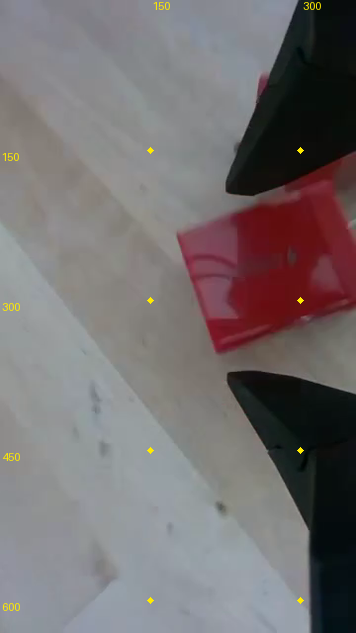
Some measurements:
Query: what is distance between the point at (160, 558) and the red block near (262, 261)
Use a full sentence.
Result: The actual distance between the point at (160, 558) and the red block near (262, 261) is close to 4.5 inches.
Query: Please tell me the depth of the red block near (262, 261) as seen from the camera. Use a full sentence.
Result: Measured from the camera, the red block near (262, 261) is 4.2 inches away.
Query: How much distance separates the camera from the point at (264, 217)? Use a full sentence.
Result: From the viewpoint of this photo, the point at (264, 217) is 4.3 inches away.
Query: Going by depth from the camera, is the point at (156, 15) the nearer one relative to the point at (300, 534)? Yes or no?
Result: no
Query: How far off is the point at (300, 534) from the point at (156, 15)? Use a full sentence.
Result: distance from the point at (156, 15) to the point at (300, 534) is roughly 9.6 inches
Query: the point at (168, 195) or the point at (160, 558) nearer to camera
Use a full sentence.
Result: Between the point at (168, 195) and the point at (160, 558), the one more in the foreground is the point at (160, 558).
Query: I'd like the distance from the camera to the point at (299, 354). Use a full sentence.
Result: The estimated depth of the point at (299, 354) from the camera is 5.0 inches.
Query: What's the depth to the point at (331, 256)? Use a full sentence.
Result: Relative to the camera, the point at (331, 256) sits at a depth of 4.1 inches.
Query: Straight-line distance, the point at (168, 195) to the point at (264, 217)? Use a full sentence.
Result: The point at (168, 195) and the point at (264, 217) sit about 2.1 inches from each other.
